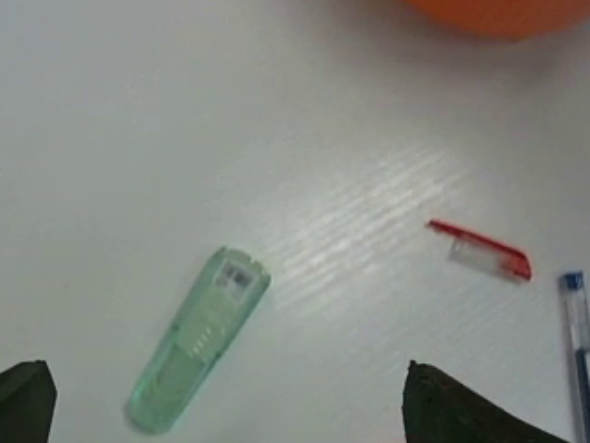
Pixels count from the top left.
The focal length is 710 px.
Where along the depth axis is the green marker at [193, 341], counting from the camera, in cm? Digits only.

29.5

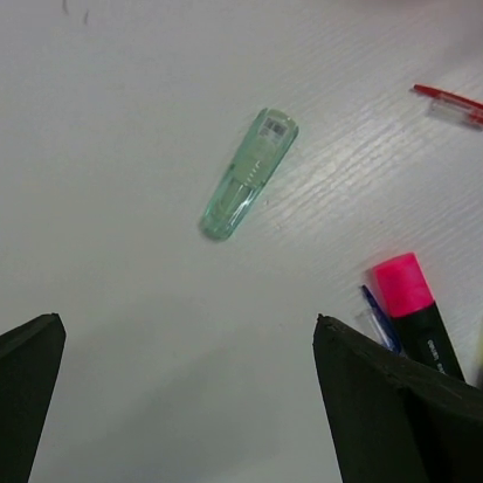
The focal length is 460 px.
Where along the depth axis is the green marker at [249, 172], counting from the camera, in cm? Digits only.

27.7

